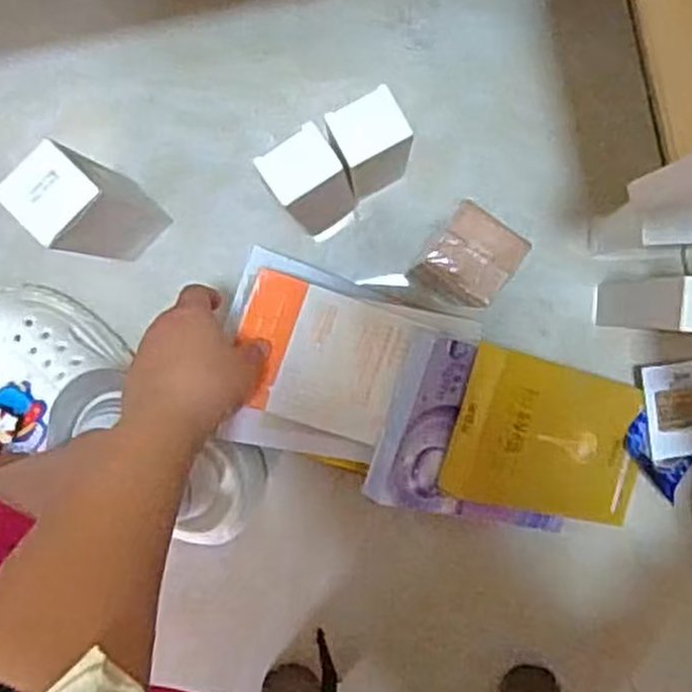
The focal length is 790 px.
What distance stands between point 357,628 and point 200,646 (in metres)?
0.124

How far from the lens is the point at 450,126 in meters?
0.624

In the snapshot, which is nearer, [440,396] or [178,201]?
[440,396]

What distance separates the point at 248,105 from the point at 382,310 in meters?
0.219

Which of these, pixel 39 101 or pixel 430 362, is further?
pixel 39 101

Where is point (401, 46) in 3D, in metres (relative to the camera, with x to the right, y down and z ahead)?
(0.046, -0.243, 0.620)

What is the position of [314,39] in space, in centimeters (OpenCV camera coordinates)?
(-2.6, -24.8, 61.8)

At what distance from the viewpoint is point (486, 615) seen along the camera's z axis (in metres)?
0.642

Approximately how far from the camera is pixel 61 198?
470 millimetres

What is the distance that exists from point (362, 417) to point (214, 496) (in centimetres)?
14.5

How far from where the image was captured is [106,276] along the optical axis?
64.1 centimetres

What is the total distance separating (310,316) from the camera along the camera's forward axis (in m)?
0.538

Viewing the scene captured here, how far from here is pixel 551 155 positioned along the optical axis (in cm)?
62.3

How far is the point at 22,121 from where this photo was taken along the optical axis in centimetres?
64.7

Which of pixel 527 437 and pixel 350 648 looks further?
pixel 350 648

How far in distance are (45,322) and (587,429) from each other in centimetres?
41.5

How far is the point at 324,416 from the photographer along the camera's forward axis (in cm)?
55.5

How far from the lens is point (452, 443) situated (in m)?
0.552

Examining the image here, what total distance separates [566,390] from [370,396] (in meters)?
0.141

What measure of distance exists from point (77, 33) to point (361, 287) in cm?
33.5

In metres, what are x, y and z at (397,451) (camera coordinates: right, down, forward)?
(0.035, 0.070, 0.538)
